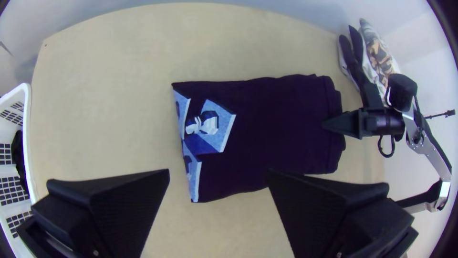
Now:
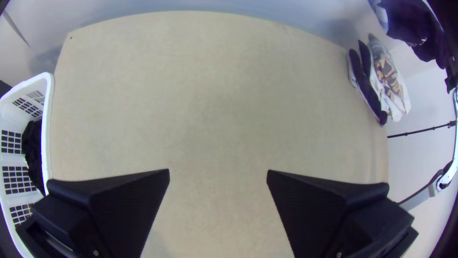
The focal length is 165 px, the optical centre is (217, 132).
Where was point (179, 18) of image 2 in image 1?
[150, 13]
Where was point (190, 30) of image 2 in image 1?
[161, 24]
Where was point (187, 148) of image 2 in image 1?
[158, 152]
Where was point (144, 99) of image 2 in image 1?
[113, 102]
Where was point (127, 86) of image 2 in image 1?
[97, 89]
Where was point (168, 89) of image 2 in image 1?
[136, 89]
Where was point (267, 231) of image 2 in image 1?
[252, 234]
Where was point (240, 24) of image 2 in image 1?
[215, 13]
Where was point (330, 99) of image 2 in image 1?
hidden
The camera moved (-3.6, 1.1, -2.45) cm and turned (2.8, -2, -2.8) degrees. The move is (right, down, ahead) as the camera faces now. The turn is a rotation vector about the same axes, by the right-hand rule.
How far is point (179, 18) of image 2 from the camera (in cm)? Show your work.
Match in image 1: (150, 13)
Lens distortion: too large to triangulate
Estimated depth ≈ 31.0 cm
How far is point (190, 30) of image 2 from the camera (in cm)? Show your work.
Match in image 1: (161, 24)
Lens distortion: too large to triangulate
Estimated depth ≈ 31.0 cm
